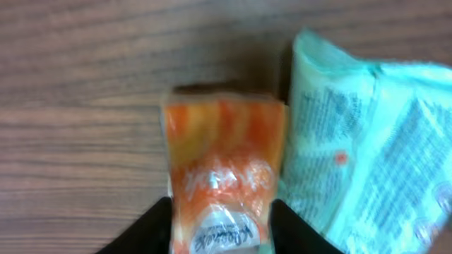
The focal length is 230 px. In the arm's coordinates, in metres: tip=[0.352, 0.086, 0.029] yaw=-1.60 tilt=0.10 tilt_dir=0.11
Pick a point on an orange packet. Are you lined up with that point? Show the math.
Orange packet: at (224, 127)
Where the gripper would land: (223, 202)
Error right in the image ~ 0.000 m
Error up in the image ~ 0.033 m
Image right, in the arm's axes = (cos(yaw), sin(yaw)) = (cos(-1.60), sin(-1.60)) = (-0.029, -1.000)
Image up, in the arm's axes = (-sin(yaw), cos(yaw)) = (1.000, -0.029)
Move = error right * image right + error up * image up = 0.000 * (-0.029, -1.000) + 0.033 * (1.000, -0.029) = (0.033, -0.001) m
New position = tip + move = (0.352, 0.086) + (0.033, -0.001) = (0.385, 0.085) m
Length of the move = sqrt(0.033**2 + (-0.001)**2) = 0.033 m
Lined up (within 0.02 m)? 0.033 >= 0.02, so no
